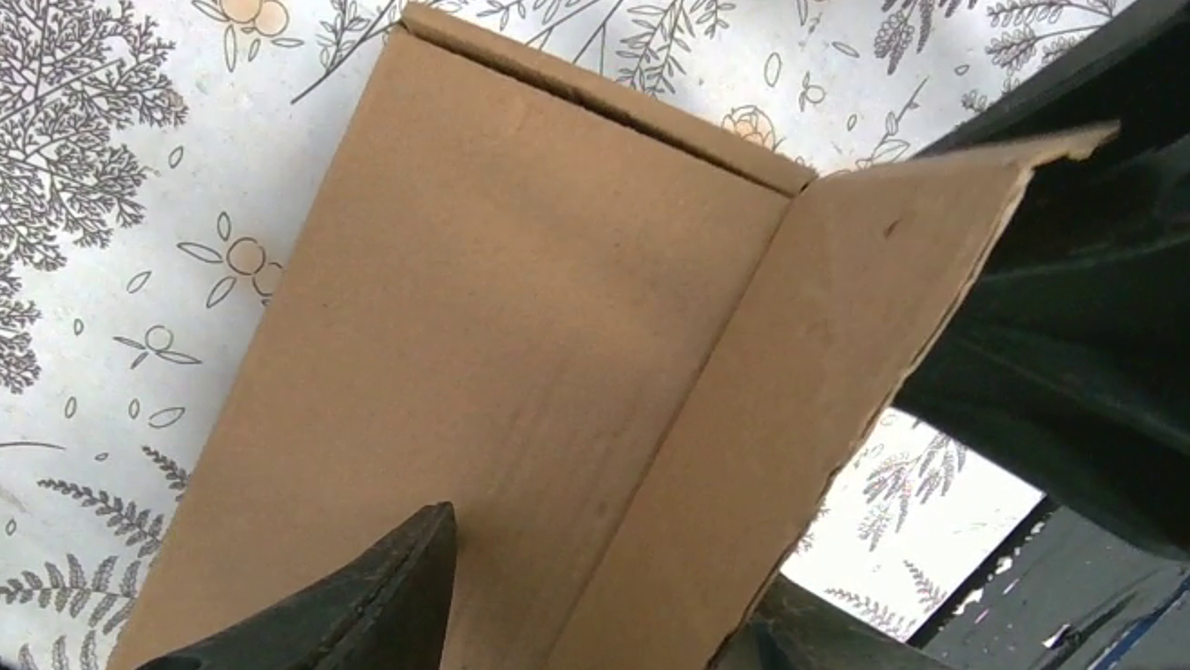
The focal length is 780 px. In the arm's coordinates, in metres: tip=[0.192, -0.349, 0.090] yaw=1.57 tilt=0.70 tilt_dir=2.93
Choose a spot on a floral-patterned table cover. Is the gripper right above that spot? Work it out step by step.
Floral-patterned table cover: at (76, 142)
Where the gripper would land: (573, 537)
Offset right in the image ≈ -0.111 m
Offset up in the image ≈ 0.082 m
Image right, in the arm's axes = (cos(yaw), sin(yaw)) = (cos(1.57), sin(1.57)) = (0.001, 1.000)
Image up, in the arm's axes = (-sin(yaw), cos(yaw)) = (-1.000, 0.001)
Move = offset right * image right + offset up * image up = -0.111 * (0.001, 1.000) + 0.082 * (-1.000, 0.001) = (-0.082, -0.111) m
Target = tip + move = (0.192, -0.349) + (-0.082, -0.111) = (0.110, -0.460) m
Length of the move = sqrt((-0.082)^2 + (-0.111)^2) = 0.138 m
Lined up (within 0.02 m)? 0.138 >= 0.02, so no
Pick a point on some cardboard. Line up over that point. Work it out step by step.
Cardboard: at (600, 326)
Where the gripper would land: (573, 537)
Offset right in the image ≈ 0.005 m
Offset up in the image ≈ 0.040 m
Image right, in the arm's axes = (cos(yaw), sin(yaw)) = (cos(1.57), sin(1.57)) = (0.001, 1.000)
Image up, in the arm's axes = (-sin(yaw), cos(yaw)) = (-1.000, 0.001)
Move = offset right * image right + offset up * image up = 0.005 * (0.001, 1.000) + 0.040 * (-1.000, 0.001) = (-0.040, 0.005) m
Target = tip + move = (0.192, -0.349) + (-0.040, 0.005) = (0.152, -0.344) m
Length of the move = sqrt((-0.040)^2 + 0.005^2) = 0.040 m
Already lined up (within 0.02 m)? 0.040 >= 0.02, so no
